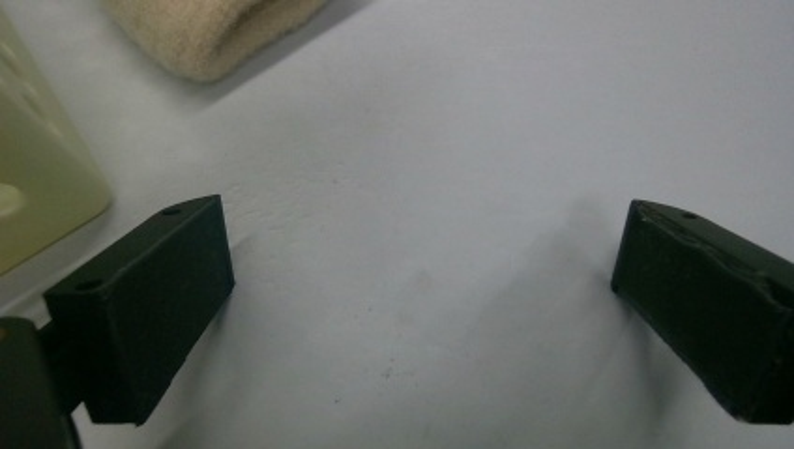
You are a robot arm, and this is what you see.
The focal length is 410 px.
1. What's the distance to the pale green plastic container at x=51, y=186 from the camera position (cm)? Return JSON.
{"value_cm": 8.6}
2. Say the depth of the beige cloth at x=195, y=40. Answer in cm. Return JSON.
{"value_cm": 10.8}
